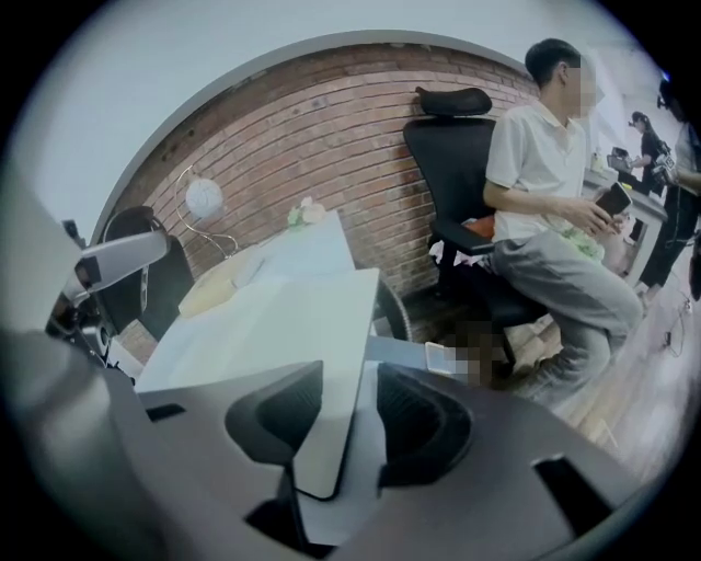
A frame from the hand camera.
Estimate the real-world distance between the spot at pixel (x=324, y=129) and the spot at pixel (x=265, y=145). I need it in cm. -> I get 25.1 cm.
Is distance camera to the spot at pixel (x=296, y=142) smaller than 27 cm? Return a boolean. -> False
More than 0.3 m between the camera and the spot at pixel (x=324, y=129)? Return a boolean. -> True
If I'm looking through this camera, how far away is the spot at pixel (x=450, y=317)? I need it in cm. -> Around 96.9 cm.
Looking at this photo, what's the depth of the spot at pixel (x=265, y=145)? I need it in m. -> Its depth is about 0.520 m.
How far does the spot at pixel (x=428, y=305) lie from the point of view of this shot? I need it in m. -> About 1.083 m.
